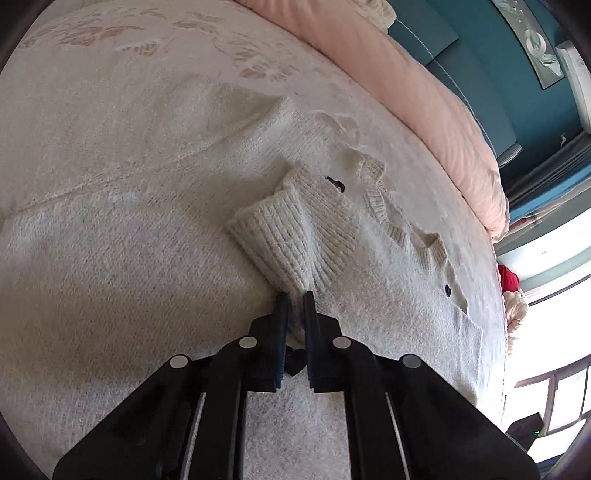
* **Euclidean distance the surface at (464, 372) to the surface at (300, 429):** 35 cm
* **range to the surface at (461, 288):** 34 cm
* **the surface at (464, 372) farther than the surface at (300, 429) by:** 16 cm
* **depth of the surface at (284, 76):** 24 cm
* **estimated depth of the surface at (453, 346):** 24 cm
